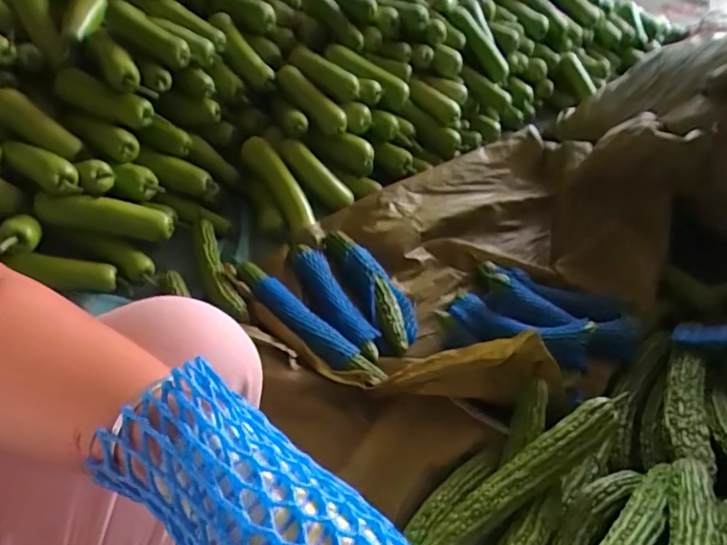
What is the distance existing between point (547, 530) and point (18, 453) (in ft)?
1.672

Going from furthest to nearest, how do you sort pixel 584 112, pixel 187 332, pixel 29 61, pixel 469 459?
pixel 584 112, pixel 29 61, pixel 469 459, pixel 187 332

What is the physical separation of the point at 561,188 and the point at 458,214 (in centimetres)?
26.3

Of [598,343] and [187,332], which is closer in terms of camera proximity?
[187,332]

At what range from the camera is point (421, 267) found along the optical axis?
101.1 cm

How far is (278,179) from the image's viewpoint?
103.4 cm

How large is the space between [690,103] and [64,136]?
126.8cm

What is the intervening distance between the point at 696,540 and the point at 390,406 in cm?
37.4

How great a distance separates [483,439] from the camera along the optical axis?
664 mm

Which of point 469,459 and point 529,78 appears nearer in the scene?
point 469,459

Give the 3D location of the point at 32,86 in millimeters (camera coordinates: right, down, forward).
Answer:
(-668, -375, 1028)

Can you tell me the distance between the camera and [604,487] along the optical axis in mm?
609

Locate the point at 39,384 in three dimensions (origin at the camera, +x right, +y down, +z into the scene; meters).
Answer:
(-0.171, 0.059, 0.268)

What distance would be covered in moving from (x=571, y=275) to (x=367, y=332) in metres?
0.447

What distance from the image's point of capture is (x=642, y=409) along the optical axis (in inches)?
31.03

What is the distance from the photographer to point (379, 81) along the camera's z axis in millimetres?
1131

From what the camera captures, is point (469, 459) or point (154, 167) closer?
point (469, 459)

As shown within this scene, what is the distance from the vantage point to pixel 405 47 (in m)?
1.179

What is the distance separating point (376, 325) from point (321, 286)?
0.124m

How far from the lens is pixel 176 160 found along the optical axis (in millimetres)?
1020

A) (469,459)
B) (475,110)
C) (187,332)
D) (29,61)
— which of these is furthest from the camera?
(475,110)

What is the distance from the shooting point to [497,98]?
1.356 metres

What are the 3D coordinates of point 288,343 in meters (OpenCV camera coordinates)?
(-0.122, 0.116, 0.830)
